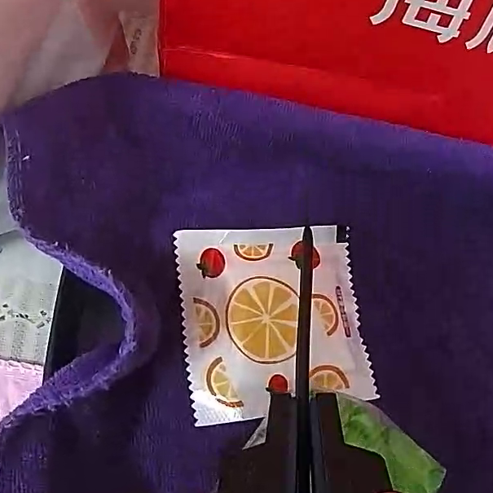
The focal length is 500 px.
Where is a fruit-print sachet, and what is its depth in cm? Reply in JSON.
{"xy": [236, 275], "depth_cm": 16.6}
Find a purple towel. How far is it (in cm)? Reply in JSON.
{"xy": [468, 239], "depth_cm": 19.8}
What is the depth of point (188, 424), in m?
0.15
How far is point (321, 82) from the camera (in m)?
0.17
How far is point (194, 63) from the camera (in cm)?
16.0
